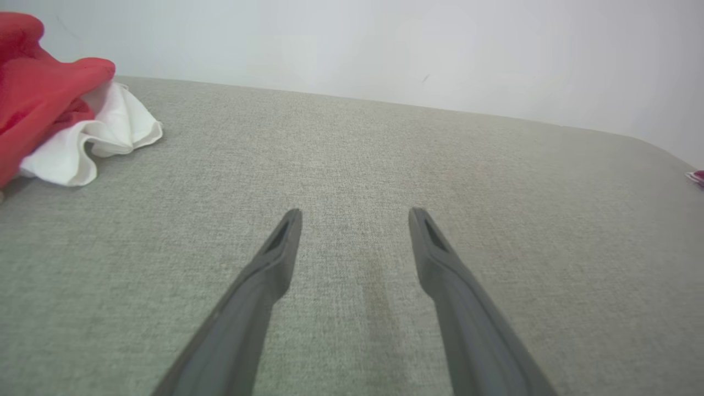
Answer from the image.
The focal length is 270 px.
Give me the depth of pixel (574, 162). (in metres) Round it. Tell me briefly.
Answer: The distance from the camera to pixel (574, 162) is 0.28 m.
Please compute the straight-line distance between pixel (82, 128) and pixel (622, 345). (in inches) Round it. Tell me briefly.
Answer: In the real scene, pixel (82, 128) and pixel (622, 345) are separated by 13 in, point to point.
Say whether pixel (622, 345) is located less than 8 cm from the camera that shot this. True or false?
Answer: False.
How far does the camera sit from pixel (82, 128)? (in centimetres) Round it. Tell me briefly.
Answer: The depth of pixel (82, 128) is 14 cm.
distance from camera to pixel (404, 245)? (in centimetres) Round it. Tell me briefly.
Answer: The distance from the camera to pixel (404, 245) is 15 cm.
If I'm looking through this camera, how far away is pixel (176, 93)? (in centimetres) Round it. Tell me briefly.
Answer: From where the picture was taken, pixel (176, 93) is about 26 cm away.
